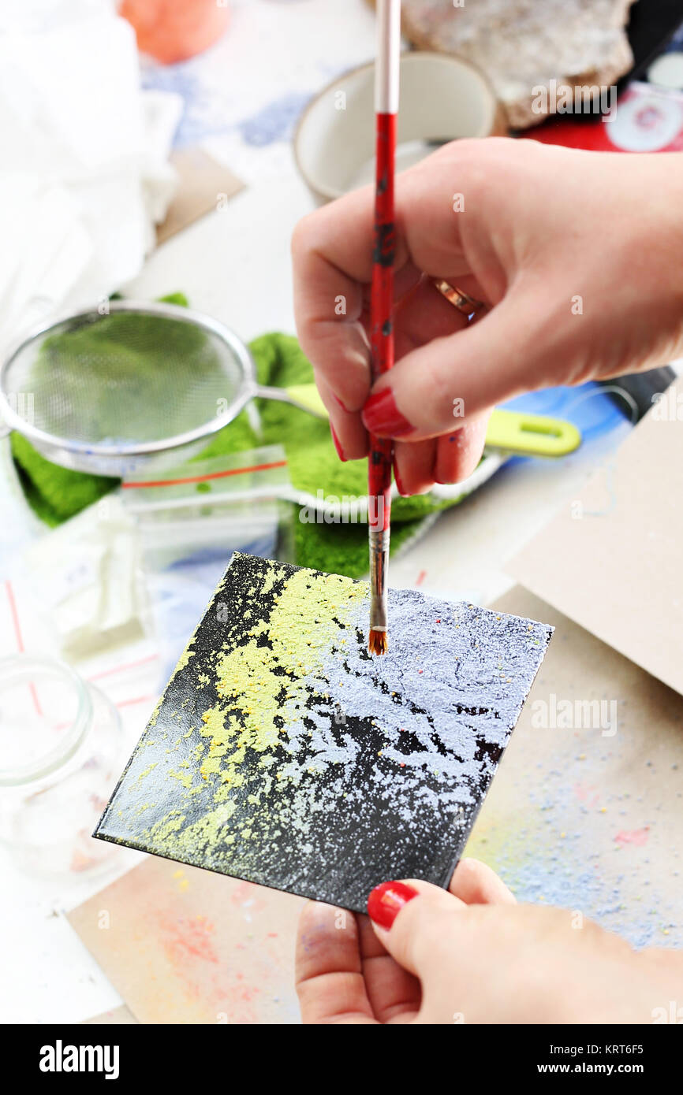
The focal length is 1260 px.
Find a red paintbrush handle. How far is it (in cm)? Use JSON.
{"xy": [381, 314], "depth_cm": 35.6}
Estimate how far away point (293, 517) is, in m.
0.529
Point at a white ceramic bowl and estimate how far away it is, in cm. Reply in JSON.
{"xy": [419, 120], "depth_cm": 62.0}
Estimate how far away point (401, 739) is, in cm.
39.2
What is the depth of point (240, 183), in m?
0.667
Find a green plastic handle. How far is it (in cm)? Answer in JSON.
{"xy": [498, 428], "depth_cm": 53.3}
